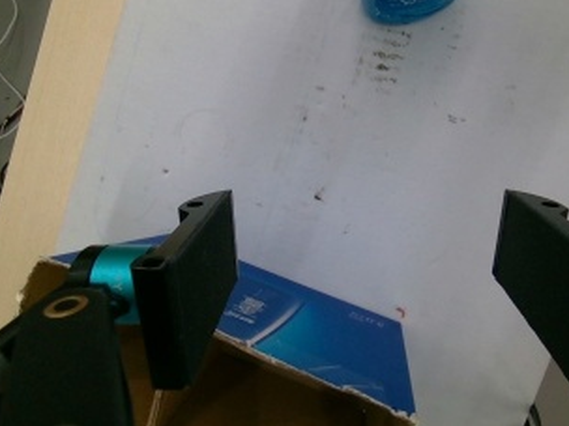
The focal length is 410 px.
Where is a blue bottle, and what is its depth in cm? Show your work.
Position in the image: (399, 4)
Edges: (364, 4), (448, 4)
Size in the image = 448 − 364 = 84 px
Physical size ≈ 7.5 cm
Distance = focal length × physical size ÷ size in the image = 410 × 7.5 ÷ 84 = 36.6 cm
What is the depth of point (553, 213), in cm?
9.3
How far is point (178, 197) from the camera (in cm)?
40.5
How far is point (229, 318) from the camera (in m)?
0.268
